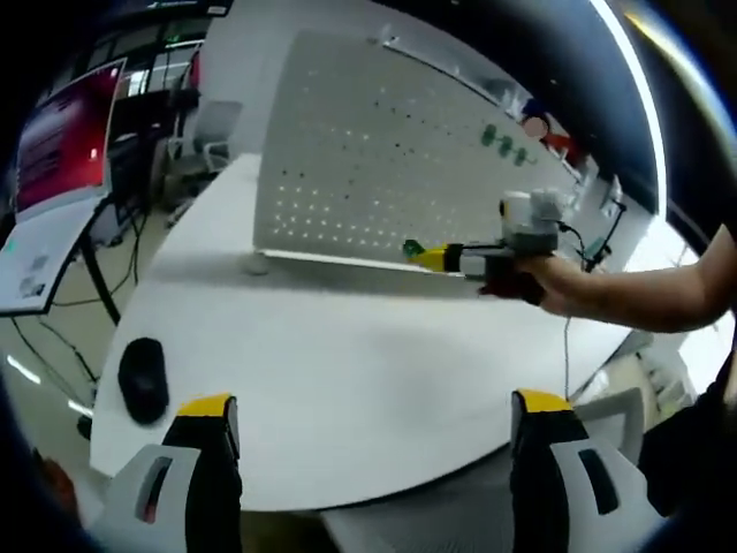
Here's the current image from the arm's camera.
Do you think point (200, 229) or point (229, 149) is closer to the camera?
A) point (229, 149)
B) point (200, 229)
=> B
Do you think point (223, 106) or point (379, 452) is closer to the camera?
A) point (223, 106)
B) point (379, 452)
=> B
Do you think point (243, 227) or point (309, 294) is closer to the camera?
A) point (309, 294)
B) point (243, 227)
=> A
Please estimate how far point (309, 294) lies from point (379, 452).
A) 17 cm
B) 24 cm
C) 11 cm
D) 8 cm
=> B
How far from the camera would you say point (462, 194) is?
A) 42 cm
B) 71 cm
=> A
Please compute the straight-line distance between point (462, 194) and point (229, 149).
A) 128 cm
B) 54 cm
C) 83 cm
D) 197 cm
=> D
Please give distance of point (223, 106) from point (243, 227).
A) 106 cm
B) 185 cm
C) 35 cm
D) 61 cm
=> B
